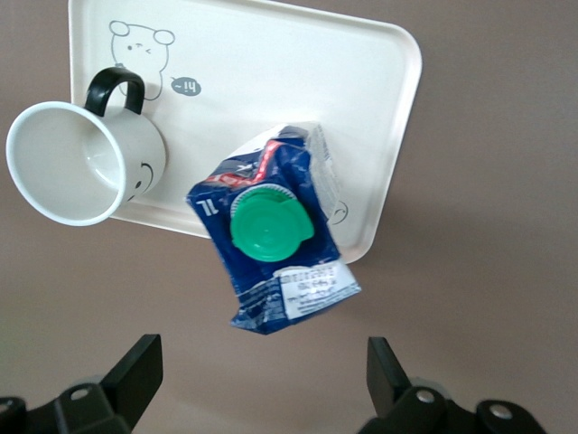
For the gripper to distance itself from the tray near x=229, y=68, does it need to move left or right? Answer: right
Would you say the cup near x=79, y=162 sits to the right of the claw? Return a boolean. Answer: false
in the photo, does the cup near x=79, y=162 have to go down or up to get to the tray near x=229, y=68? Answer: up
